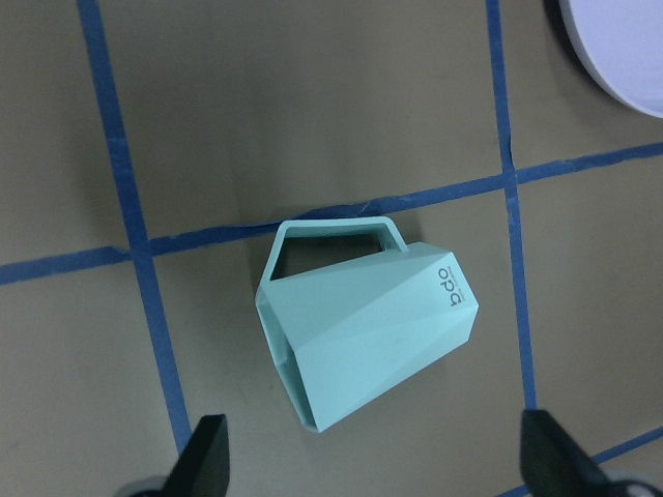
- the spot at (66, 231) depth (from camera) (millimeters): 251
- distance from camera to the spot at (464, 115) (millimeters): 314
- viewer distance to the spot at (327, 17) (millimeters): 279
